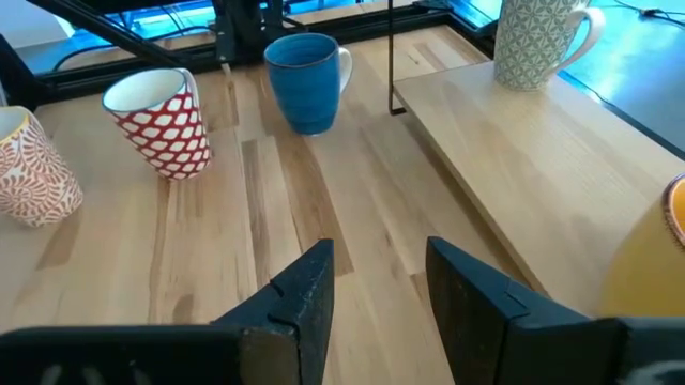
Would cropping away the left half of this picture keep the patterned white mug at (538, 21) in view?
yes
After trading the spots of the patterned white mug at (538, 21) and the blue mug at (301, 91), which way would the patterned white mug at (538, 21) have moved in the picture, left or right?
left
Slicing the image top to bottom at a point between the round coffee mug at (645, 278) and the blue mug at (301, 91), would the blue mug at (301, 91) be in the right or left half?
left
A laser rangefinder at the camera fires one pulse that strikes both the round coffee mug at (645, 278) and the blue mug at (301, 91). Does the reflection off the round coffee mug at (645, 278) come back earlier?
yes
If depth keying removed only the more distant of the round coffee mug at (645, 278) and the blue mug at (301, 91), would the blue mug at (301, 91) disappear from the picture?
yes
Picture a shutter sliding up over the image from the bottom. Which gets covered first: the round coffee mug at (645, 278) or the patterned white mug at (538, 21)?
the round coffee mug
